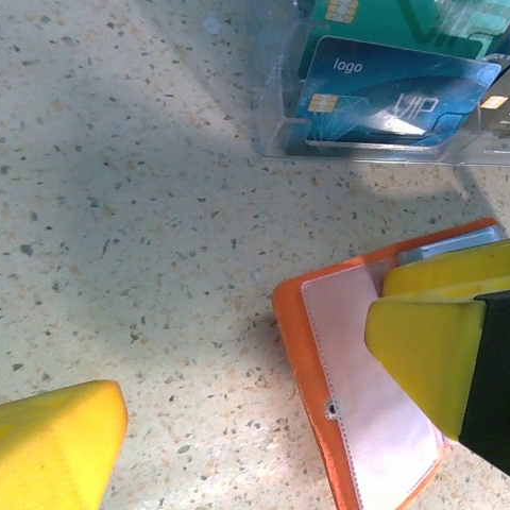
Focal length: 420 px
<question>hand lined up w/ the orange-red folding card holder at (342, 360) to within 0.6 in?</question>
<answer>no</answer>
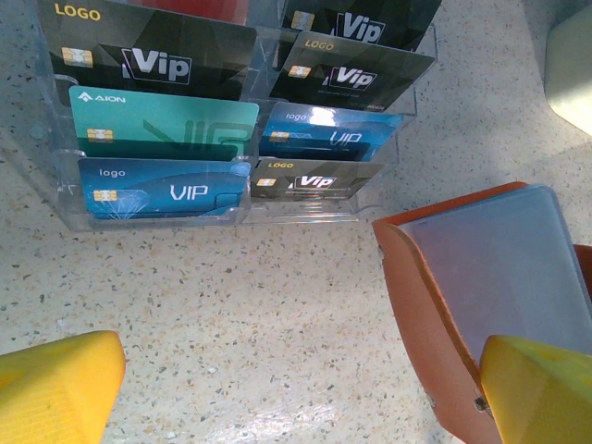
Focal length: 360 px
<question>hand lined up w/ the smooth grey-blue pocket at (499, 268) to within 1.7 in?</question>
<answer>no</answer>
